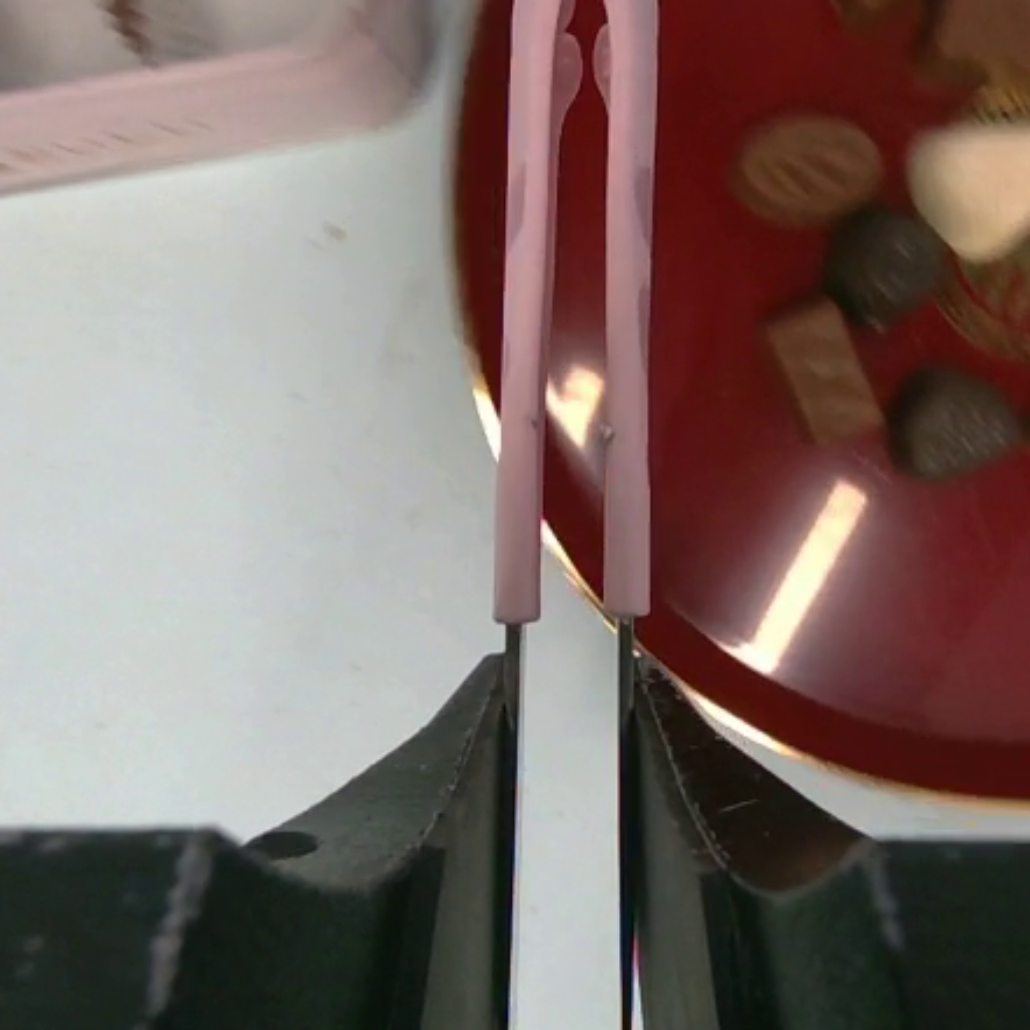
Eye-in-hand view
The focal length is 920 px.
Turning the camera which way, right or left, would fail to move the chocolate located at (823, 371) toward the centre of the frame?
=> left
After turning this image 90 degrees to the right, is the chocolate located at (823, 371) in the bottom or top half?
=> bottom
